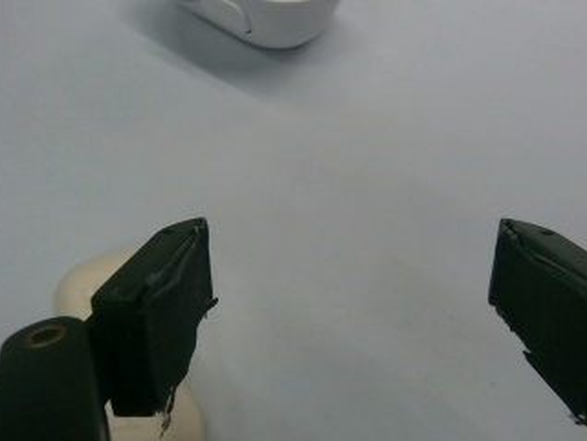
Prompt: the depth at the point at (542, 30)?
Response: 26.7 centimeters

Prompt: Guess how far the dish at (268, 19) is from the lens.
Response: 21.9 centimeters

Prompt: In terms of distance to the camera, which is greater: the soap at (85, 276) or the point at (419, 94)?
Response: The point at (419, 94)

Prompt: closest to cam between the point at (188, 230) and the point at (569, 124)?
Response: The point at (188, 230)

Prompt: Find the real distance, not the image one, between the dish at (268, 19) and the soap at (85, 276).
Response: 16.3 centimeters

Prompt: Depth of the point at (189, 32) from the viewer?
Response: 26.8 centimeters

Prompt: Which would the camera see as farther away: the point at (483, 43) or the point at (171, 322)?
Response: The point at (483, 43)

